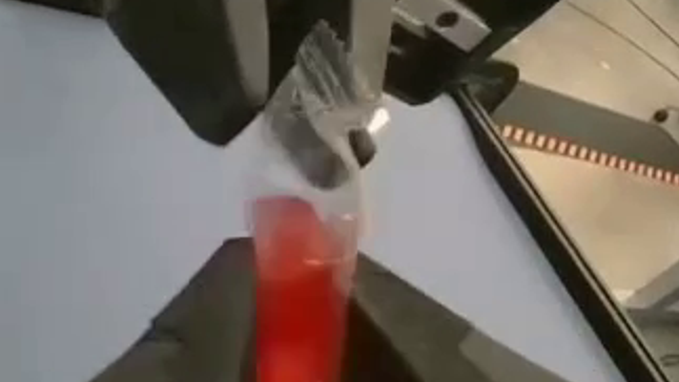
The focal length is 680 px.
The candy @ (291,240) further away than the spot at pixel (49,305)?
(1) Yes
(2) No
2
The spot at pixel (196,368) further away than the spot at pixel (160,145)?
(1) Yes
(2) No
2
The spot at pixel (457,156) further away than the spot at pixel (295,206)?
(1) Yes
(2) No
1
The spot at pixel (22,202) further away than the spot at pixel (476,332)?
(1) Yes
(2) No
1
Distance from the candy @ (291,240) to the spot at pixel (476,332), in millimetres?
26 millimetres
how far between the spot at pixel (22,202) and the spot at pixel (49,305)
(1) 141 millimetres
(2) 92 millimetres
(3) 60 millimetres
3
